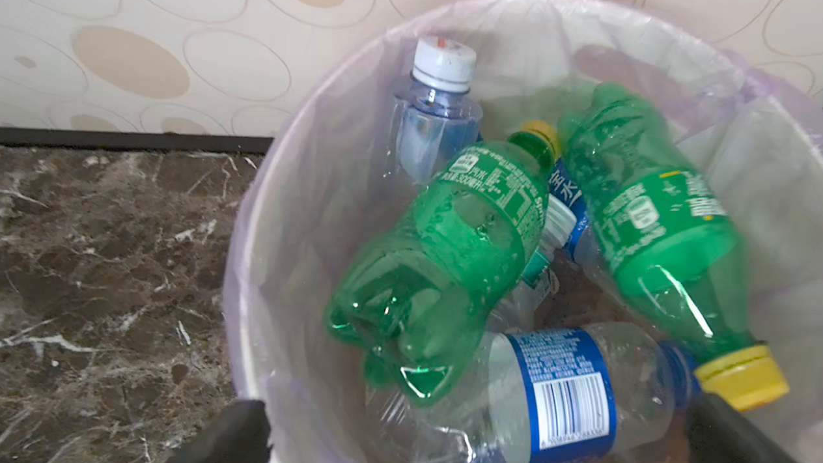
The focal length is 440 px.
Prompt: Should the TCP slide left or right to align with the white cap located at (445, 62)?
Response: left

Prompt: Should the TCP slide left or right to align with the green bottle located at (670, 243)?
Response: right

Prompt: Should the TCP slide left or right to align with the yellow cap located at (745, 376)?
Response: right

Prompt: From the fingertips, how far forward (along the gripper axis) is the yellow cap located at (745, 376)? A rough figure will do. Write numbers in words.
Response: five centimetres

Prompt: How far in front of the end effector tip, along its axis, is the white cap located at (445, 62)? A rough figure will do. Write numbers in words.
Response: eighteen centimetres

